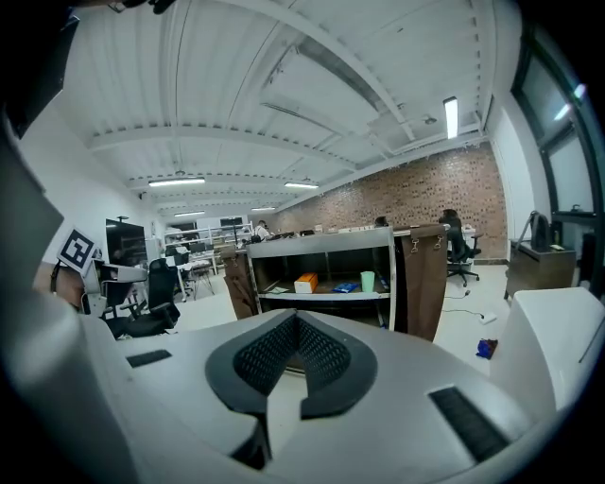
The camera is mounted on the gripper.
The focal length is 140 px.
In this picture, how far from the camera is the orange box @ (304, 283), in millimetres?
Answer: 734 mm
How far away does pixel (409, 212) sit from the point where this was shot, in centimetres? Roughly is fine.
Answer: 287 cm
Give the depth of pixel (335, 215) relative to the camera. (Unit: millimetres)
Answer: 4483 mm
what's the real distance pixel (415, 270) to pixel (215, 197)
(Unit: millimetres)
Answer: 5120 mm
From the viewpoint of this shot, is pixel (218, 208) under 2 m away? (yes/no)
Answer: No
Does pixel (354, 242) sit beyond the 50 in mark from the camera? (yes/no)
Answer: No
